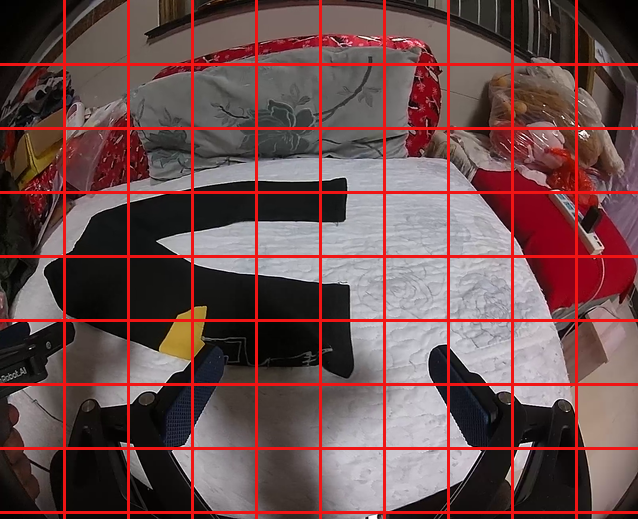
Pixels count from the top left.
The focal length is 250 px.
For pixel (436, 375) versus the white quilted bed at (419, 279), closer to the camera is pixel (436, 375).
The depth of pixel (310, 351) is 217 mm.
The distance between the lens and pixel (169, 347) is 214 mm.
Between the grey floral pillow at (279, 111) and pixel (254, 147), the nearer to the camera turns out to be the grey floral pillow at (279, 111).
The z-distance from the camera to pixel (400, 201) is 383 mm.
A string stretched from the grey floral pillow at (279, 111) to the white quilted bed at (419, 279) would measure 405 mm.
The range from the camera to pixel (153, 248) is 287 mm.
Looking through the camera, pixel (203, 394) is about 84 mm away.
